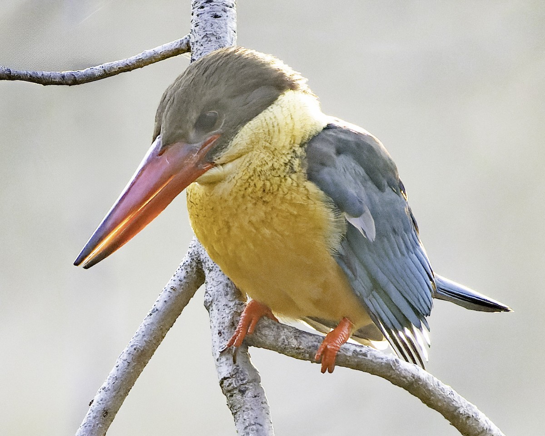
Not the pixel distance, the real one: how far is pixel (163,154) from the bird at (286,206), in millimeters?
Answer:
60 millimetres
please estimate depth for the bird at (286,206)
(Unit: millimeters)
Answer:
423 millimetres
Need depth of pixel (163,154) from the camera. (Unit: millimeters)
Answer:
421 millimetres
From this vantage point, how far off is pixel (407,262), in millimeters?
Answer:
471 millimetres
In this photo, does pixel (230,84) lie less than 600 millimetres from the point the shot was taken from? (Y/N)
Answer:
Y
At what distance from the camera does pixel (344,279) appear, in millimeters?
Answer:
438 millimetres
